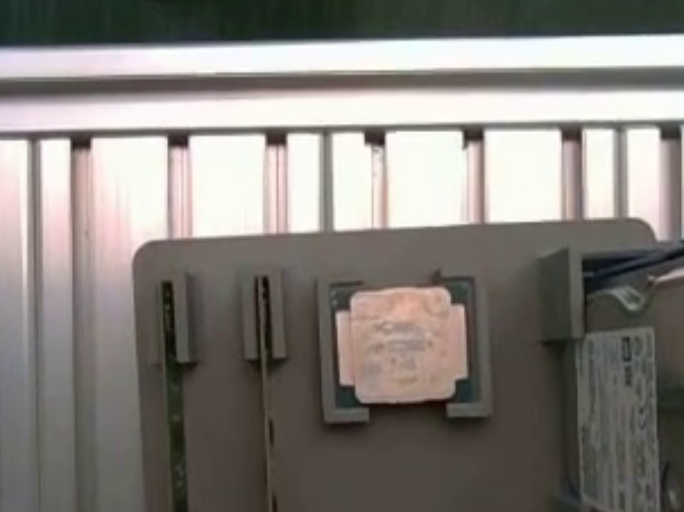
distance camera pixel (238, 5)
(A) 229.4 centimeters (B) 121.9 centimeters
B
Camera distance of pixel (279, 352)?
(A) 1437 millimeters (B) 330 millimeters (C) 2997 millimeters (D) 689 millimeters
B
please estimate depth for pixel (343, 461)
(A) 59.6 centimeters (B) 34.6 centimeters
B
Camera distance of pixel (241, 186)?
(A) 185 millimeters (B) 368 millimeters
B
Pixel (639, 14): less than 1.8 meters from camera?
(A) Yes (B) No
A
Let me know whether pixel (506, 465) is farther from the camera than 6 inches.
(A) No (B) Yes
B
